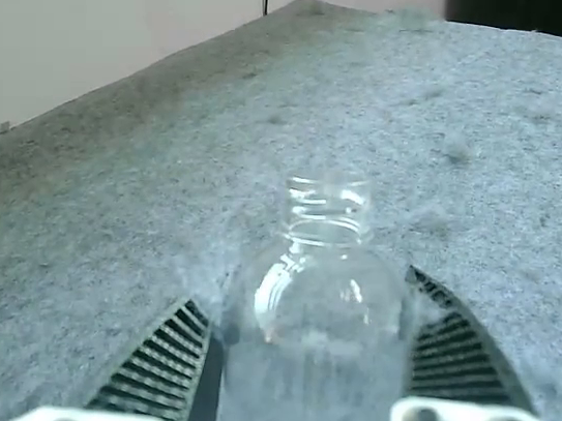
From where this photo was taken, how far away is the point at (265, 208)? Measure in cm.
32.8 cm
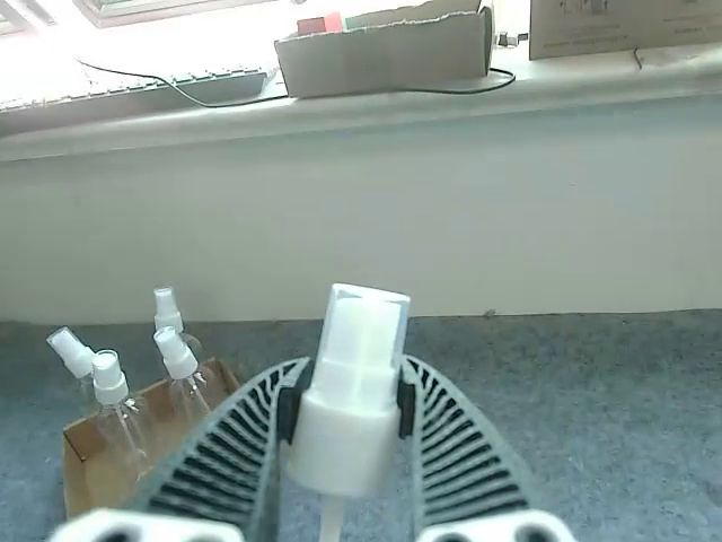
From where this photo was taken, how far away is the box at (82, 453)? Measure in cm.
47.9 cm
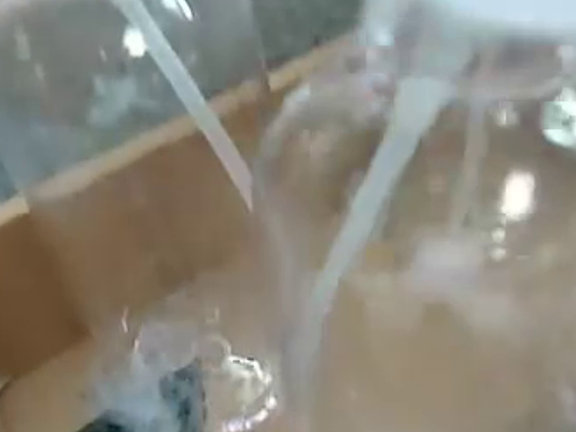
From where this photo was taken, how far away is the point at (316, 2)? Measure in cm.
26.4 cm
